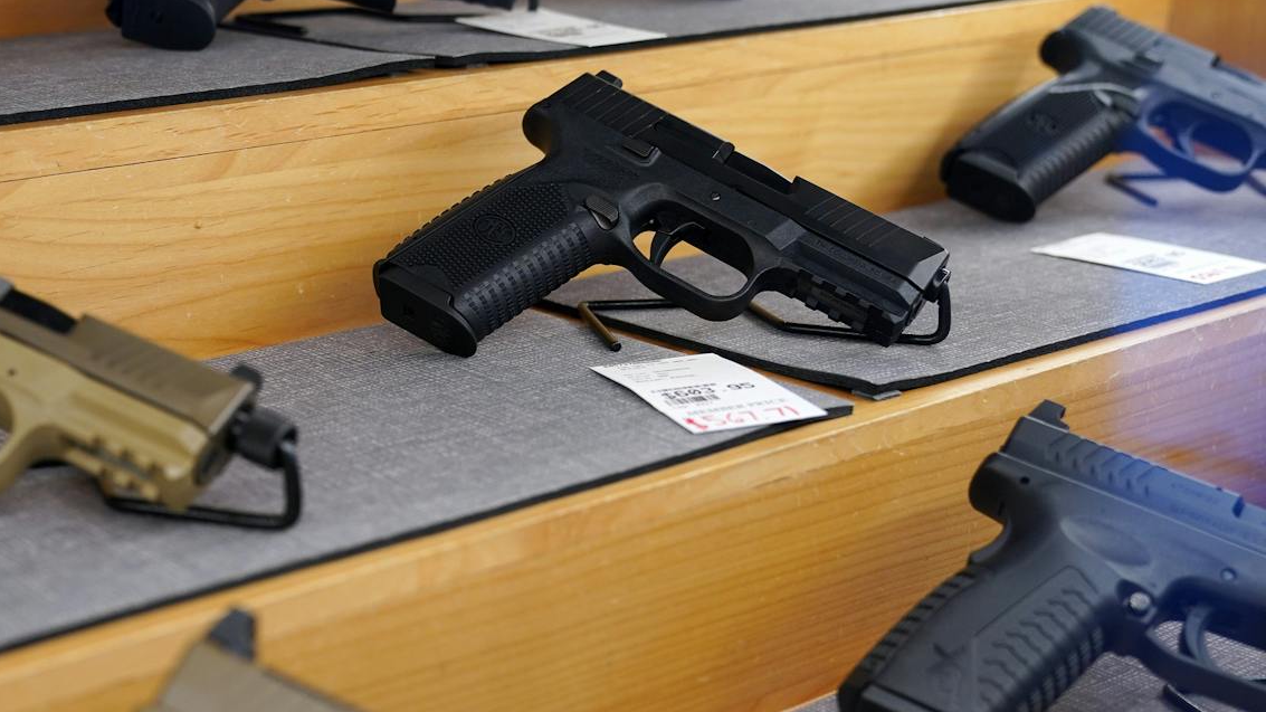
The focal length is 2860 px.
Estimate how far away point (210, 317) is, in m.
0.91
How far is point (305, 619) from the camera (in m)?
0.74
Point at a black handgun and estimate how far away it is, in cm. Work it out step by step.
Position in the image: (660, 197)
Endpoints: (392, 249), (942, 249)
Apparent size = 942 - 392 = 550 px
Physical size ~ 17.4 cm
Depth = focal length * physical size / apparent size = 2860 * 17.4 / 550 = 90.5 cm
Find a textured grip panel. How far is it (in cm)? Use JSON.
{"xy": [973, 668], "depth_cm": 77.8}
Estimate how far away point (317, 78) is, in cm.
92.4
